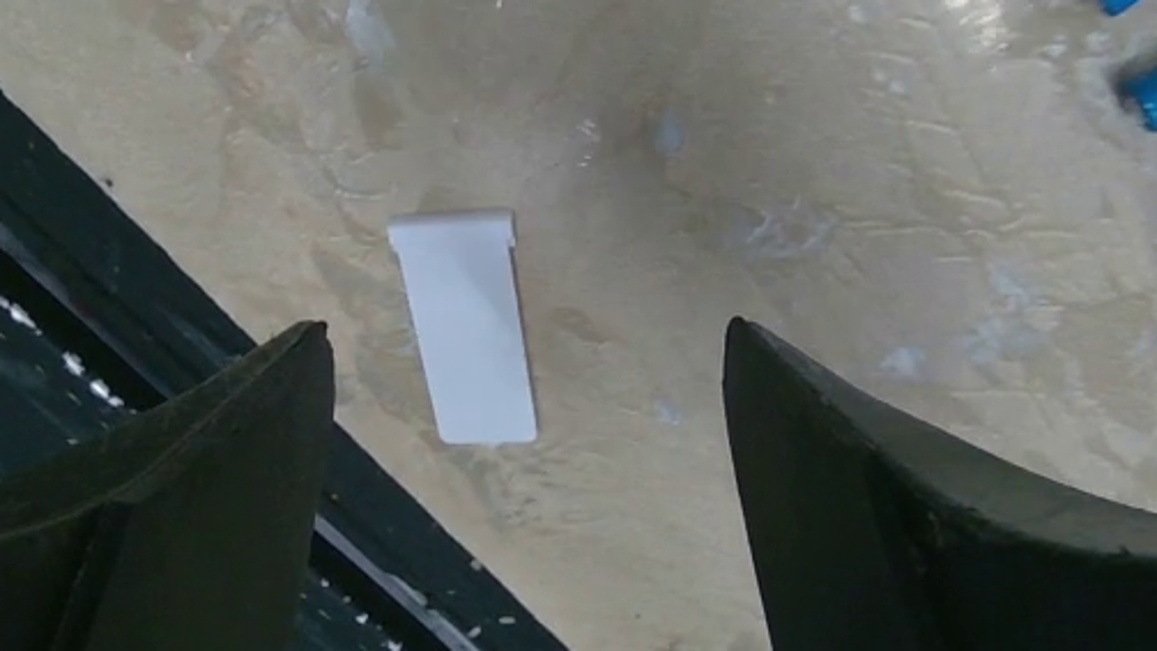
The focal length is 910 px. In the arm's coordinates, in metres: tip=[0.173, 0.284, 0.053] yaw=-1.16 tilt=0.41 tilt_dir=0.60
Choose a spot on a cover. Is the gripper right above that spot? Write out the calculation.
Cover: pixel (468, 323)
Spot straight below the gripper: (547, 220)
Gap right in the image ≈ -0.018 m
Gap up in the image ≈ -0.026 m
Image right, in the arm's axes = (cos(yaw), sin(yaw)) = (cos(-1.16), sin(-1.16)) = (0.399, -0.917)
Image up, in the arm's axes = (-sin(yaw), cos(yaw)) = (0.917, 0.399)
Move = gap right × image right + gap up × image up = -0.018 × (0.399, -0.917) + (-0.026) × (0.917, 0.399) = (-0.031, 0.006) m
Target = tip + move = (0.173, 0.284) + (-0.031, 0.006) = (0.142, 0.290) m
Distance to move = √((-0.031)² + 0.006²) = 0.032 m
Lined up (within 0.02 m)? 0.032 ≥ 0.02, so no
